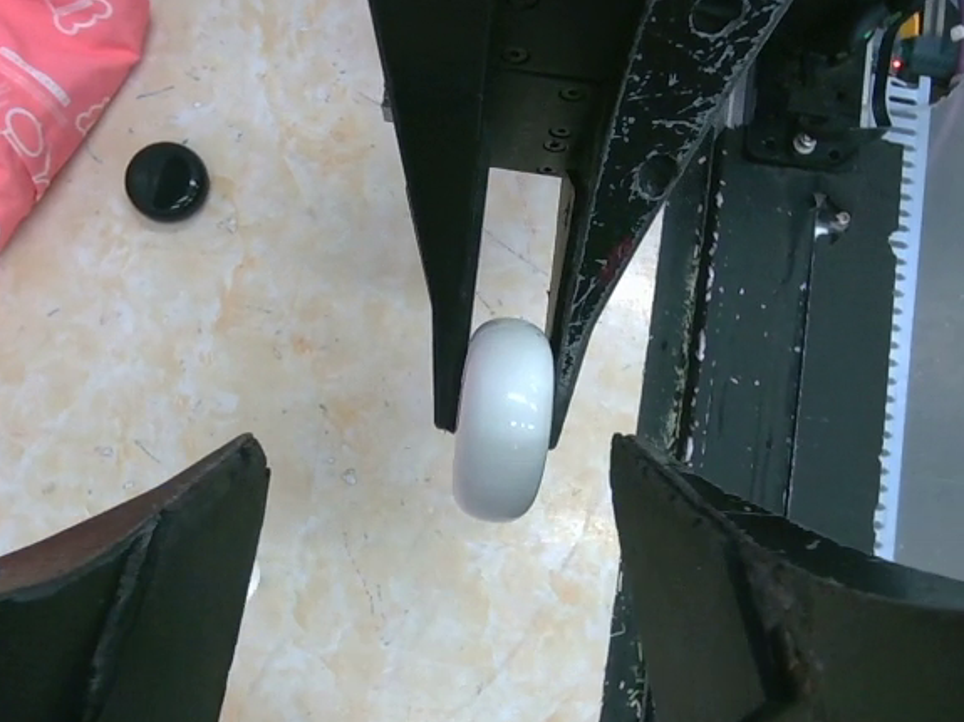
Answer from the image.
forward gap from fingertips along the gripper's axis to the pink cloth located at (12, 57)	273 mm.
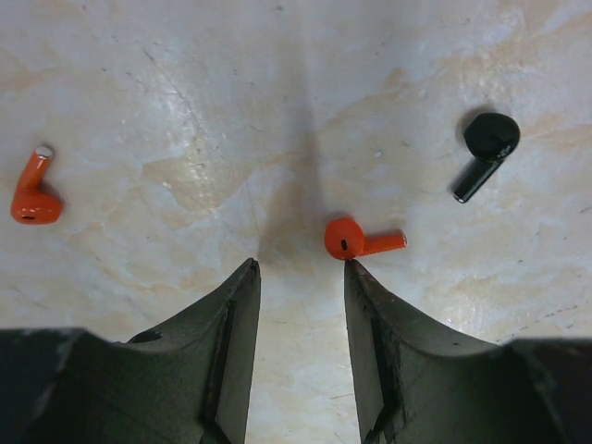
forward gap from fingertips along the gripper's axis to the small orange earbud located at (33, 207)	11 mm.
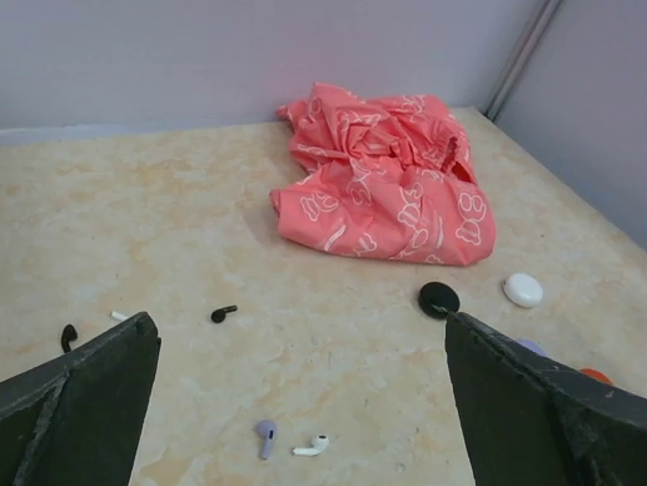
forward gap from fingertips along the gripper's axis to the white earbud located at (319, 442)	71 mm.
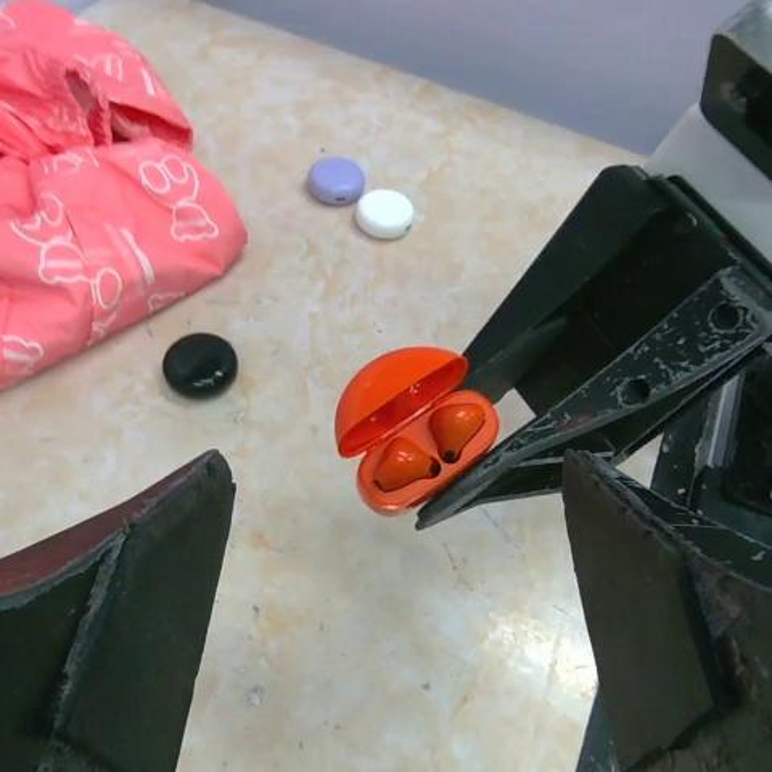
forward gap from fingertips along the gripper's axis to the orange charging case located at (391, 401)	31 mm.
